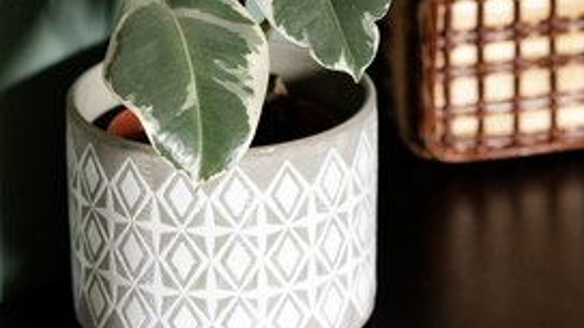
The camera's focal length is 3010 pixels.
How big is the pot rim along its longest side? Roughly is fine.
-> 0.2 m
